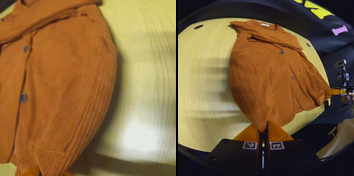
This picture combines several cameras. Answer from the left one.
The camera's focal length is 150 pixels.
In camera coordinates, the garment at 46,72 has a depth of 265 millimeters.
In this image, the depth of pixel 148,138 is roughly 165 millimeters.
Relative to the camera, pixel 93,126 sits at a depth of 142 millimeters.
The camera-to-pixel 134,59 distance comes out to 204 millimeters.
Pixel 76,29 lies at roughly 261 millimeters from the camera.
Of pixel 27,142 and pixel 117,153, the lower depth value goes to pixel 117,153.
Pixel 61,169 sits 108 millimeters from the camera.
